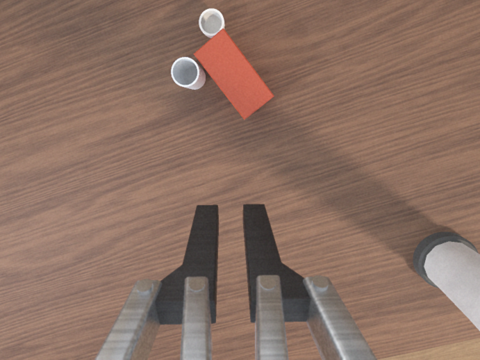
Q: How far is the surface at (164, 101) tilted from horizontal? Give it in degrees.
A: 0
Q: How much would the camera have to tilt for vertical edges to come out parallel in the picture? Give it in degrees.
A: 77
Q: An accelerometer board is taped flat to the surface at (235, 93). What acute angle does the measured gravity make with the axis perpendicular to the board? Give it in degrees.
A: 0
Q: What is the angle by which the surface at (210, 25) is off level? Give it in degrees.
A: 0
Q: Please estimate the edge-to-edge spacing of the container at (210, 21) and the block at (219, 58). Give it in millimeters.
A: 7
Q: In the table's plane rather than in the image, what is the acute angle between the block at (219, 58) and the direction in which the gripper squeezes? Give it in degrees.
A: 53
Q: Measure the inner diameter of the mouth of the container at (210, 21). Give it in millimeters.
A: 30
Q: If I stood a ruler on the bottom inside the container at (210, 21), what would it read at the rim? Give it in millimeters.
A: 21
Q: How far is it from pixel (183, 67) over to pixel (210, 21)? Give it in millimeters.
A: 77
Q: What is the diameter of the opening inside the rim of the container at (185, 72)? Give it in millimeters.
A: 33
